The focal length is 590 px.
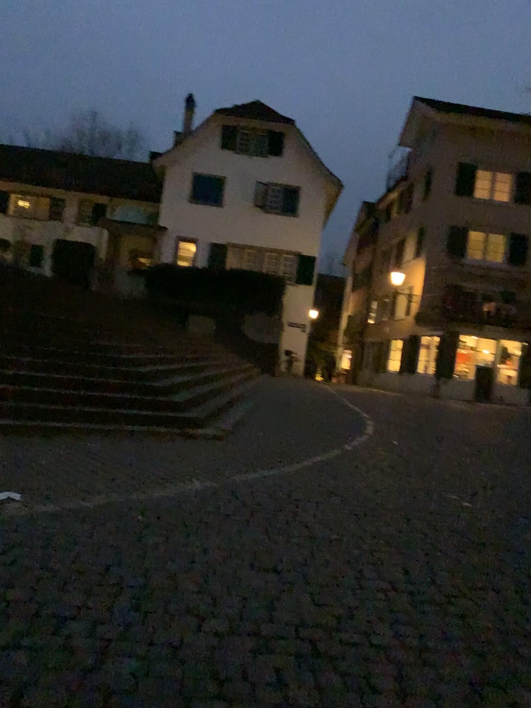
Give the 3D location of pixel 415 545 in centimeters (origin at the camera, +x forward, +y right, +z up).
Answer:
(416, 106, -141)

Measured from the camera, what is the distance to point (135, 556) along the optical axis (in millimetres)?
3396

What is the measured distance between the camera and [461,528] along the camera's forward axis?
4.65m

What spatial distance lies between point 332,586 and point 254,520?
1206 millimetres

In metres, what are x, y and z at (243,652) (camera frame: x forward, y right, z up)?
(2.44, -0.09, -1.27)

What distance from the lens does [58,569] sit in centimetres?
307

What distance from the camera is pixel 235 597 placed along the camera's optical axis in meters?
2.97

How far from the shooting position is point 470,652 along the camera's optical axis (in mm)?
2666

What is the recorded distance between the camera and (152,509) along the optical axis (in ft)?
14.4

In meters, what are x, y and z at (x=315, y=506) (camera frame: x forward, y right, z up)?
(4.90, 0.42, -1.33)

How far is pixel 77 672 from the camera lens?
7.11 feet

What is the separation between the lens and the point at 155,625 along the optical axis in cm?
260

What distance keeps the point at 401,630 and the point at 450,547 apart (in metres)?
1.52

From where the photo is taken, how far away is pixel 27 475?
15.8ft
